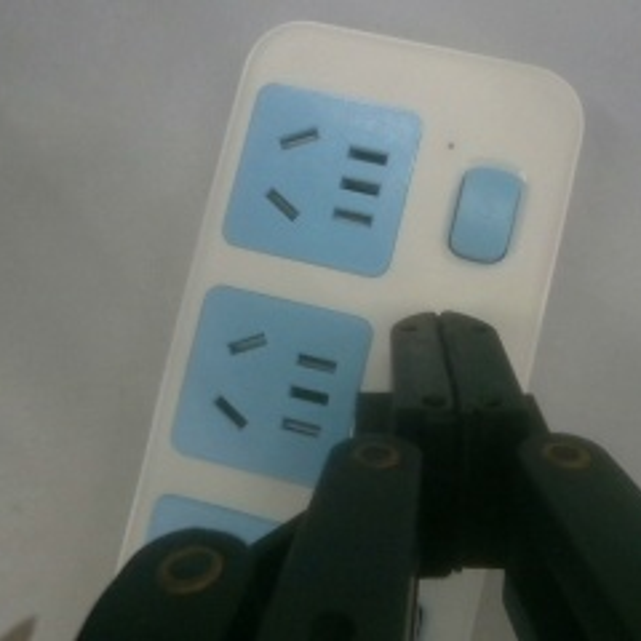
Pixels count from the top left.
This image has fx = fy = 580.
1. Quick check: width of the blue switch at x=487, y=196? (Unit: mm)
approx. 10mm
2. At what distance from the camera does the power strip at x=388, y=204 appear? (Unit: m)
approx. 0.111m
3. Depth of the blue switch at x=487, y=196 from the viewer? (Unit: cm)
approx. 10.6cm
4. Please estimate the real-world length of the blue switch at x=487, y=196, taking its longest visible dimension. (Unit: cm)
approx. 1.7cm
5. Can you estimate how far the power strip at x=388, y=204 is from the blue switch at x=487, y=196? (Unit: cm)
approx. 1.9cm
